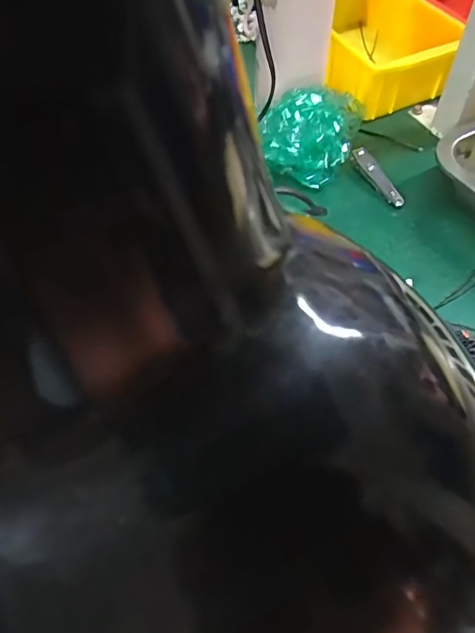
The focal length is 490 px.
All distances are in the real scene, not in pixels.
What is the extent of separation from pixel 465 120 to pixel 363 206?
0.134 metres

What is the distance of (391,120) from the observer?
546 millimetres

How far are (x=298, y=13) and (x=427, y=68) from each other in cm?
18.3

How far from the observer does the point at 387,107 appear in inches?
20.08

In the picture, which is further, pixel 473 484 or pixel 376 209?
pixel 376 209

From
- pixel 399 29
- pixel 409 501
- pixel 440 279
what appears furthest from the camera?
pixel 399 29

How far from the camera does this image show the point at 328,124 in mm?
436

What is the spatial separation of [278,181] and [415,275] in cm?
15.5

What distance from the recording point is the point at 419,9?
1.757 ft

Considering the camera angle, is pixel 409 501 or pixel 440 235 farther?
pixel 440 235

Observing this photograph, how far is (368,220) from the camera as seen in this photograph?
448mm

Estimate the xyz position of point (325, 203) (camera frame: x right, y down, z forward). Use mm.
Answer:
(82, -106, 460)

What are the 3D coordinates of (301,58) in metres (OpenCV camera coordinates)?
(0.059, -0.235, 0.447)

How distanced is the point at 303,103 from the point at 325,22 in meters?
0.085

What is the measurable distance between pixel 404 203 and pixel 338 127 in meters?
0.091

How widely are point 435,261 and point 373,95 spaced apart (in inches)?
7.65

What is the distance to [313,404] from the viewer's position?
0.061m

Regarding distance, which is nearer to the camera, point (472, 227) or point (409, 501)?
point (409, 501)

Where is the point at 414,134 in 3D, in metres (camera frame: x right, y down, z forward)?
(0.187, -0.193, 0.522)

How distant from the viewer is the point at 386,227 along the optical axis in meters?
0.434

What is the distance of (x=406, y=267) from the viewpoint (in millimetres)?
415

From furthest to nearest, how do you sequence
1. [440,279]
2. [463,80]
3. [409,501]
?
[463,80], [440,279], [409,501]

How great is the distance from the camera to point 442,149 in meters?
0.419
